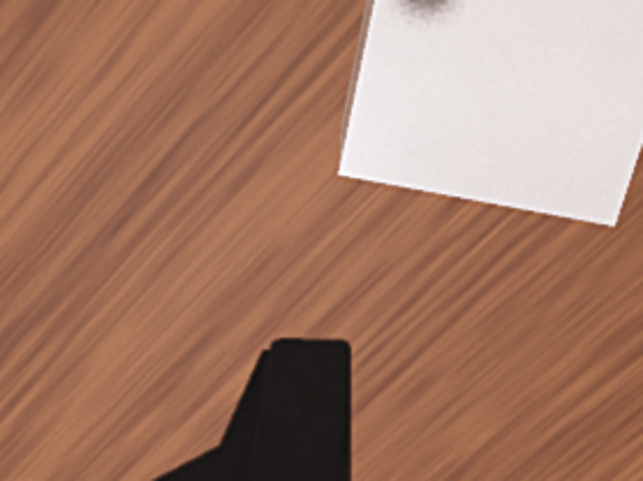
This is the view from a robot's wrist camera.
- 200 millimeters: is the block at x=505, y=70 farther than that from the camera? Return a boolean.
- False
- Give me the range from the camera to pixel x=72, y=225. Measure in millimetres.
- The depth is 212 millimeters.
- depth of pixel x=61, y=401 relative to pixel x=17, y=45, how much more
Measure in millimetres.
- 38 millimeters.
- Tell me which of pixel x=77, y=475 and pixel x=31, y=89 sits nearer to the lens.
- Pixel x=31, y=89 is closer to the camera.
- Give me the range from the camera to pixel x=24, y=262. Measure in millimetres.
- Close to 217 millimeters.
- How far are pixel x=17, y=45 and the block at x=505, y=70 from each other (millimetres)?
- About 103 millimeters.
- what depth is pixel x=542, y=361 at
Measure in millimetres.
- The camera is 224 millimeters from pixel x=542, y=361.
